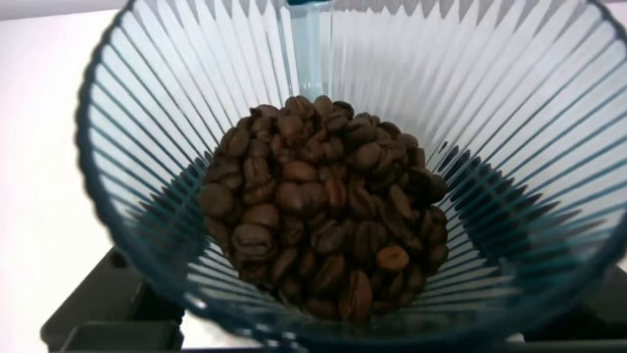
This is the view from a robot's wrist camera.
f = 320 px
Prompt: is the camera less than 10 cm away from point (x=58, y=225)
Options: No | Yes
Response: No

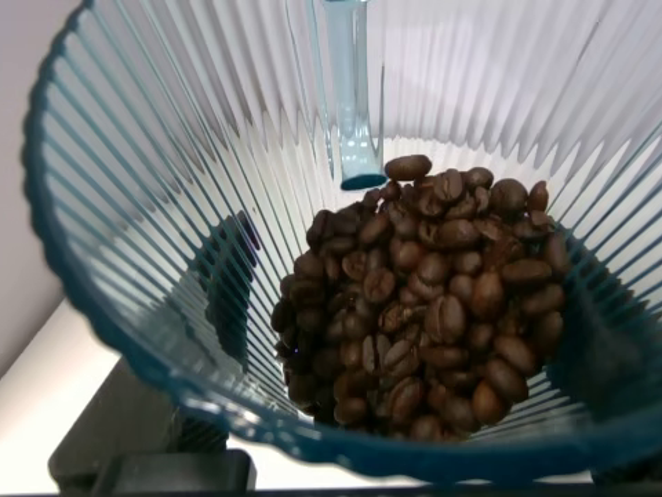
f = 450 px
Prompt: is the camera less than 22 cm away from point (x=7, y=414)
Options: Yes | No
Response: No

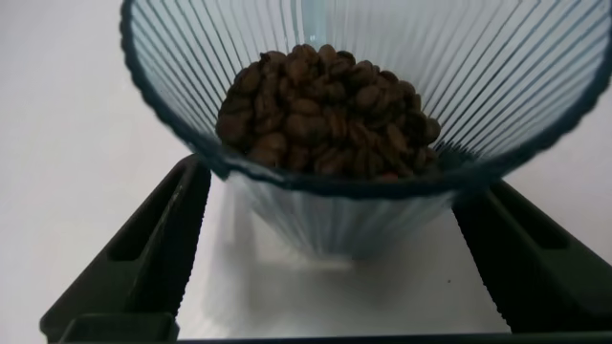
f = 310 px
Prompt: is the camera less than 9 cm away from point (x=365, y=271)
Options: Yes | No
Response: No

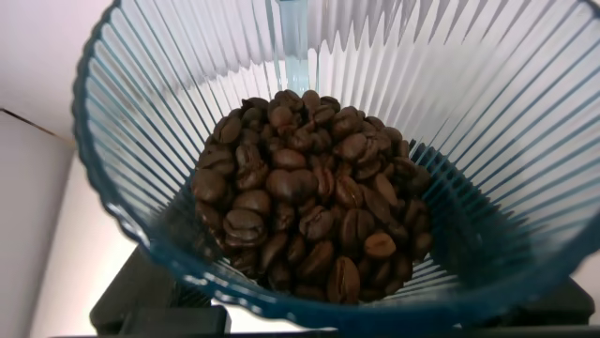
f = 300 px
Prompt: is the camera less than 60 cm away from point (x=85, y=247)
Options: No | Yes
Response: Yes

